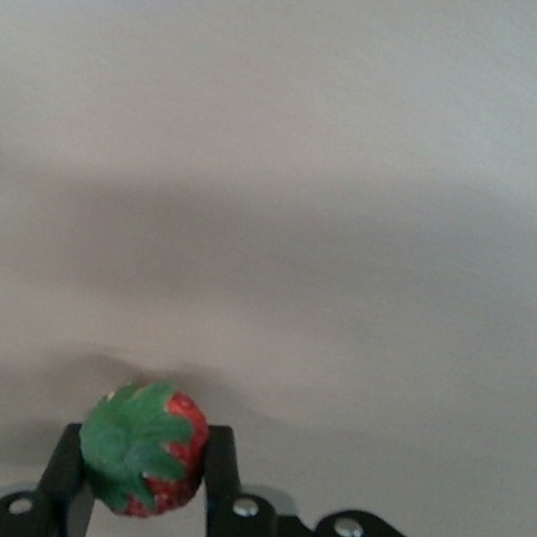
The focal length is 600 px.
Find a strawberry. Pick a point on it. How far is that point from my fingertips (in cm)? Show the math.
Where the fingertips would meet: pixel (151, 461), depth ≈ 16.4 cm
Strawberry: pixel (144, 449), depth ≈ 12.9 cm
Forward = object depth − fingertip depth = 12.9 − 16.4 = -3.5 cm
Right of the fingertips ≈ 0.1 cm
Down from the fingertips ≈ -1.5 cm
Straight-line distance = √(forward² + right² + down²) = √((-3.5)² + 0.1² + (-1.5)²) = 3.8 cm
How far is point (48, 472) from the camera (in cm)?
13.4
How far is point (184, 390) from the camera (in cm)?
16.6
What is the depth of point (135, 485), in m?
0.13
